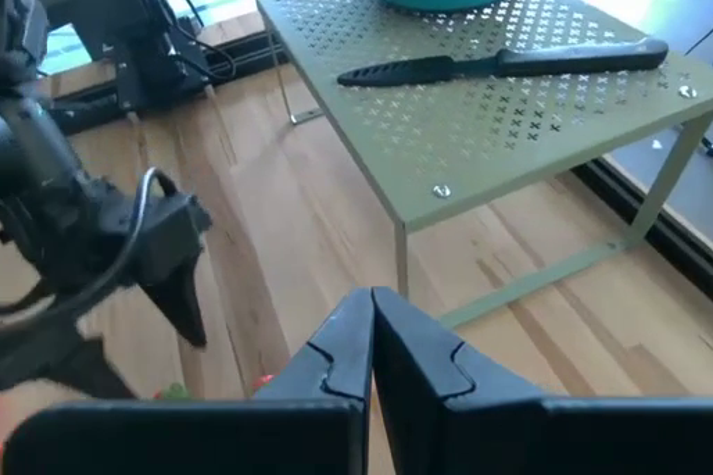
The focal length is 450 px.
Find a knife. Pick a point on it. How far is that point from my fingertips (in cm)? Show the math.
Where the fingertips would meet: pixel (377, 300), depth ≈ 10.9 cm
Knife: pixel (581, 59), depth ≈ 29.7 cm
Ahead = object depth - fingertip depth = 29.7 - 10.9 = 18.8 cm
Right of the fingertips ≈ 15.5 cm
Down from the fingertips ≈ -12.9 cm
Total distance = sqrt(ahead^2 + right^2 + down^2) = sqrt(18.8^2 + 15.5^2 + (-12.9)^2) = 27.6 cm
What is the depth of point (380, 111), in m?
0.305
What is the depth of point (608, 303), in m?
0.355
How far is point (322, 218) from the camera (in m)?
0.450
